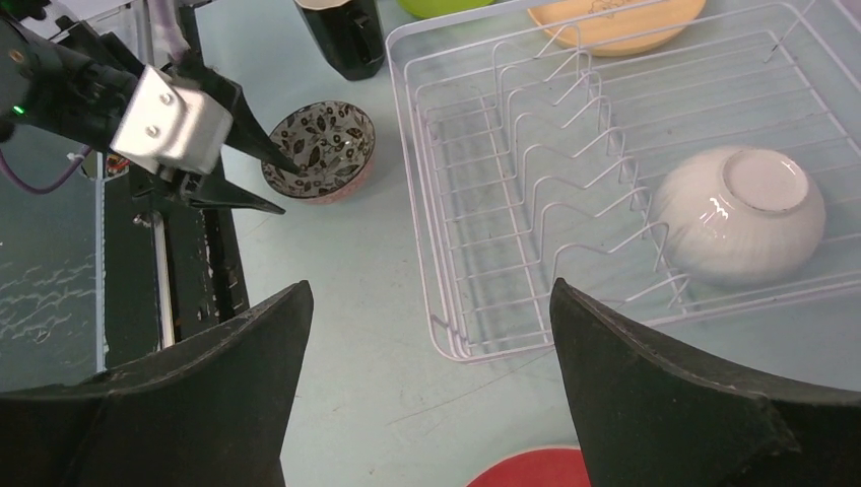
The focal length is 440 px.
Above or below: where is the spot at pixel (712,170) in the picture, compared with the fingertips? above
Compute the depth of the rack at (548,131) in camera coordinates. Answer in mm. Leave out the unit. 461
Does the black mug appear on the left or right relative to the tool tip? left
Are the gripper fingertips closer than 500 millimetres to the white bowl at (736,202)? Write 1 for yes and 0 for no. 1
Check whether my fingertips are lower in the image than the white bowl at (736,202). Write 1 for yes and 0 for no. 1
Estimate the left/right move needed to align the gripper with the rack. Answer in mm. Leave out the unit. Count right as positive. 123
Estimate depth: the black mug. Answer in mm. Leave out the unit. 445
